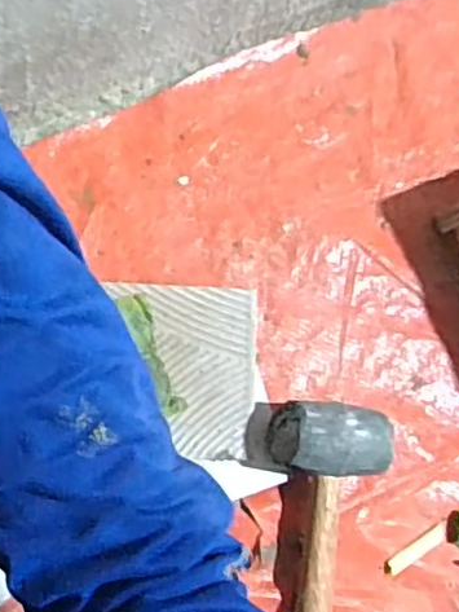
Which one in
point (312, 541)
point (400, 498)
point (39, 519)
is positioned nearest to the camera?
point (39, 519)

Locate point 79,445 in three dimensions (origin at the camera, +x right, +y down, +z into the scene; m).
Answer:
(-0.055, 0.052, 0.283)

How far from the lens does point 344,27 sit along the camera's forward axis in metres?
0.787

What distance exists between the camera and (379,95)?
0.788m

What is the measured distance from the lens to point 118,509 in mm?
289

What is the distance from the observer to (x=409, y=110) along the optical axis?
0.798 m

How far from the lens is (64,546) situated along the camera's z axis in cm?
29.2

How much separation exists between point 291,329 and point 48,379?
46.8 centimetres

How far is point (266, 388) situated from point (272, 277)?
101 mm

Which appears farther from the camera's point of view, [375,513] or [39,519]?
[375,513]

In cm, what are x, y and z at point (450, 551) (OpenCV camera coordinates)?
(20.3, 23.0, 73.9)

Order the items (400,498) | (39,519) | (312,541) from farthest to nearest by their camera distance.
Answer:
(400,498), (312,541), (39,519)

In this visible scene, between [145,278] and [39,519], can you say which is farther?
[145,278]

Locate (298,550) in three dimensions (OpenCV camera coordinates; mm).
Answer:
(59, 212, 672)

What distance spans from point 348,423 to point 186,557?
377 mm

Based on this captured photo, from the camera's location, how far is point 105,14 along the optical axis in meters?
0.593

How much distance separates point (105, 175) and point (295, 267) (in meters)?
0.188

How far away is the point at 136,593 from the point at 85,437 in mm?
64

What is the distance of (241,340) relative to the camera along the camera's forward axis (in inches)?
27.30

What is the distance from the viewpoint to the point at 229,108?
74.8 centimetres

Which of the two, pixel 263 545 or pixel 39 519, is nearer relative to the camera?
pixel 39 519

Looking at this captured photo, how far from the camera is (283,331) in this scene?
727mm

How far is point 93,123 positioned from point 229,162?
125mm
